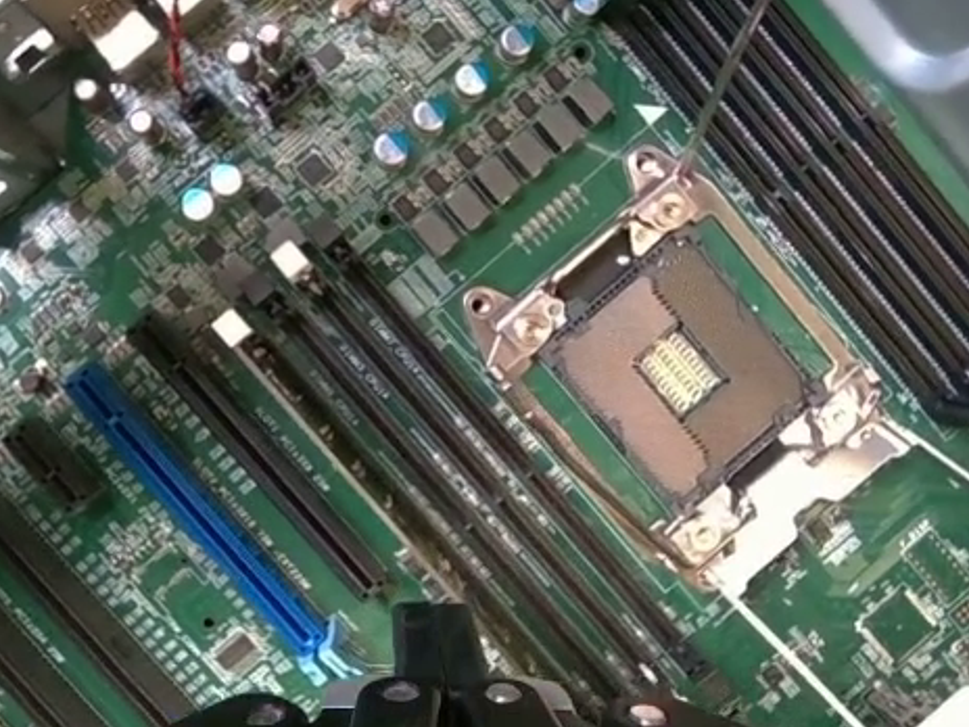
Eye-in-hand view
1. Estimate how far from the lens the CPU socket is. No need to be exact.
About 8 inches
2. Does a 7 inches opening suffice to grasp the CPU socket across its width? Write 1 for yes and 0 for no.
1
